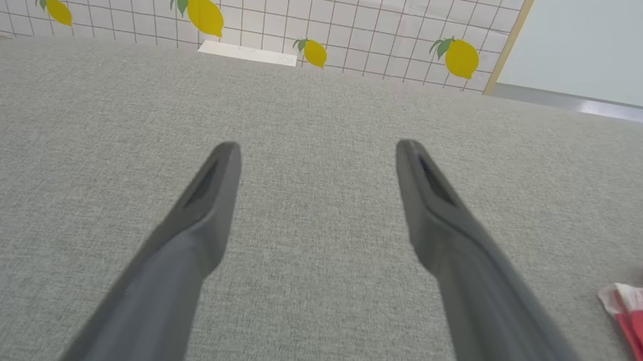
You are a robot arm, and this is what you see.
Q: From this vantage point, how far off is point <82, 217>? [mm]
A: approximately 205 millimetres
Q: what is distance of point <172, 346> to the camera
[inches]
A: approximately 2.7 inches
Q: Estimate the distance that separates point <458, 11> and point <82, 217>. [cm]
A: approximately 82.2 centimetres
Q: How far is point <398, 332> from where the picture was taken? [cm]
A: approximately 19.1 centimetres
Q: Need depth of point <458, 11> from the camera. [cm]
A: approximately 80.4 centimetres
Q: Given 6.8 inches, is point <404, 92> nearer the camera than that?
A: no
